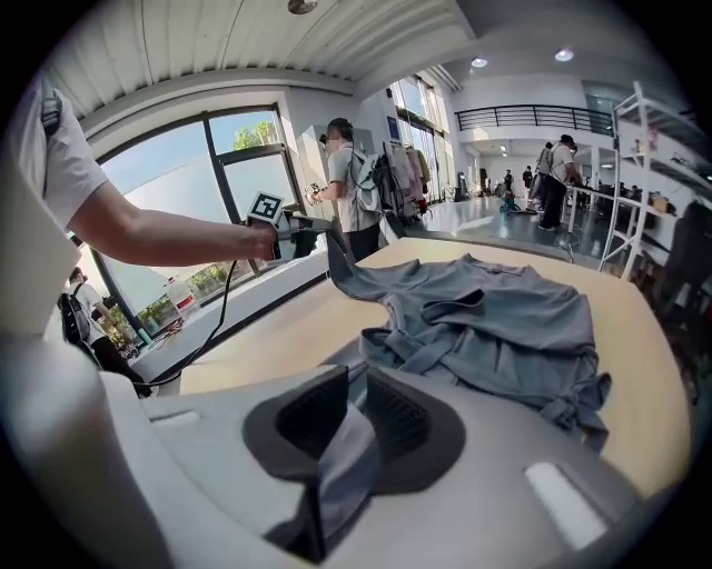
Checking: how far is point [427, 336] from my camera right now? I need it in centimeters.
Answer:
About 26.7 cm.
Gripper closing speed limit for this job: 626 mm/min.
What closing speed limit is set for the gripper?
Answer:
626 mm/min
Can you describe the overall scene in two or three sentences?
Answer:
A gripper's dark jaws are holding a strip of grey fabric at a light-coloured table with a crumpled grey garment on it. The room is bright, with large windows on the left, and several people are standing around, some wearing backpacks. An arm on the left reaches across with another device bearing a black-and-white square marker.
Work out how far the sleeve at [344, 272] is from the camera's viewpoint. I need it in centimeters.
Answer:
About 48.1 cm.
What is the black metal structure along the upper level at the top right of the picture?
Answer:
A railing
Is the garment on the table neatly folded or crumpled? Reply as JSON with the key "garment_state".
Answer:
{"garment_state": "crumpled"}
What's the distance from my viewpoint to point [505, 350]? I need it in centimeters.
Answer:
About 19.9 cm.
